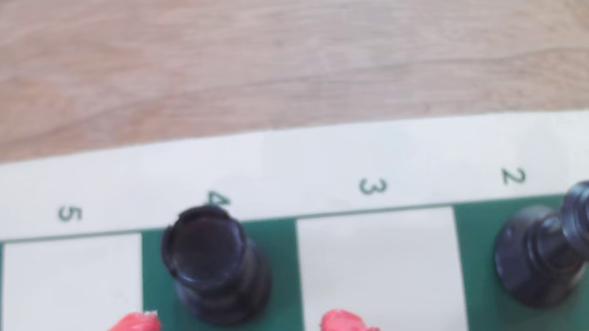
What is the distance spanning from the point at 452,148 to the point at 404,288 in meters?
0.040

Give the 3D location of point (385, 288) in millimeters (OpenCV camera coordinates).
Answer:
(22, 29, 143)

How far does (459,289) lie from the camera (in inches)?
5.61

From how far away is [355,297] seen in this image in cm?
14.2

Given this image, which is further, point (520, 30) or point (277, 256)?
point (520, 30)

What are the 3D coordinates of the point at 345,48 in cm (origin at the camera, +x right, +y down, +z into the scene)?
(1.5, -3.3, 17.0)

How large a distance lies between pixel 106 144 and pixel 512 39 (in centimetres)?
12.3

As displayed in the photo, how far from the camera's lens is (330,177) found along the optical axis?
154 mm

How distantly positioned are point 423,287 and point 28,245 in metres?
0.102

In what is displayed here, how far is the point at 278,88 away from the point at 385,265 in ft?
0.184

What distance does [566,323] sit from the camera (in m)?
0.138

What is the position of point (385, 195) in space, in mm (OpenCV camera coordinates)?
(23, 7, 152)

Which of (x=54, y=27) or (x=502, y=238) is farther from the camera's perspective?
(x=54, y=27)

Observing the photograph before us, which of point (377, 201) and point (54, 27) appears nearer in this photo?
point (377, 201)

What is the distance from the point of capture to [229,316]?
133 millimetres

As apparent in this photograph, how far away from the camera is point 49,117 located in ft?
0.535

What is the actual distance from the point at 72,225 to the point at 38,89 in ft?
0.152

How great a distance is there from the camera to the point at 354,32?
0.172m

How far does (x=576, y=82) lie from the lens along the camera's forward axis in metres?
0.167

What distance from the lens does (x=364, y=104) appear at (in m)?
0.163

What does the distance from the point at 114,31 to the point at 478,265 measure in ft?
0.404
